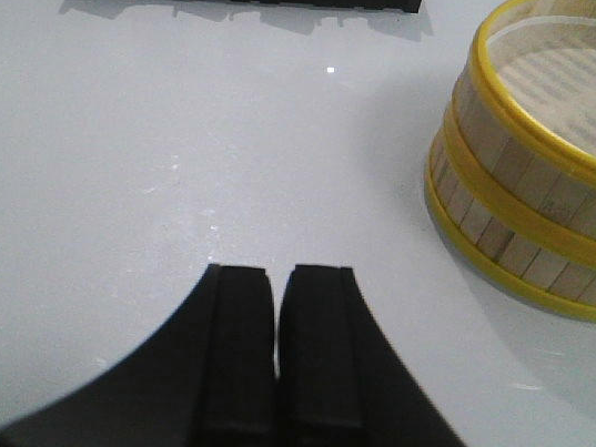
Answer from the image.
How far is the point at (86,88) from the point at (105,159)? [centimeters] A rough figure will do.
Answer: 10 centimeters
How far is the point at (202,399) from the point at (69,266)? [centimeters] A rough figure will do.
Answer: 33 centimeters
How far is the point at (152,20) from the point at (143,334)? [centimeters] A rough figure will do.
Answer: 37 centimeters
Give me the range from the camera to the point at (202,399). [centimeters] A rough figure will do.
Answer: 8 centimeters
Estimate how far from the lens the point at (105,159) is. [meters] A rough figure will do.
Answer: 0.44 meters
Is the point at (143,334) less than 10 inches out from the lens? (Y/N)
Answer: N
